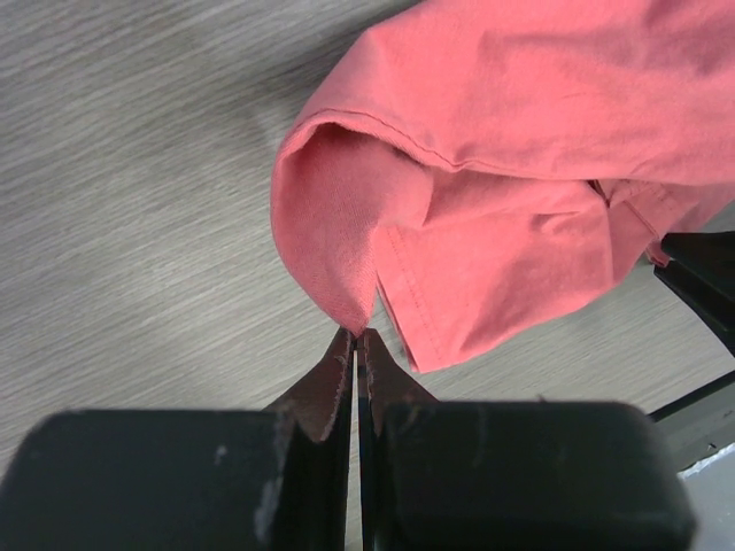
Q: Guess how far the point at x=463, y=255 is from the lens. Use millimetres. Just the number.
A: 261
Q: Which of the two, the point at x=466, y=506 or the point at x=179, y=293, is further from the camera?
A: point at x=179, y=293
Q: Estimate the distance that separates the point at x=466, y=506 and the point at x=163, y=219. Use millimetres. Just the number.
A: 214
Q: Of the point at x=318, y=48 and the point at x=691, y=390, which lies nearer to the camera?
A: point at x=318, y=48
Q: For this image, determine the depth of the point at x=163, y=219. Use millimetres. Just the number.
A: 212
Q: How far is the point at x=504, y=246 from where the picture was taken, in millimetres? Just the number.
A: 264
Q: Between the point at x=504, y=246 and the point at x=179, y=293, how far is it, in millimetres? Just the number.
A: 182
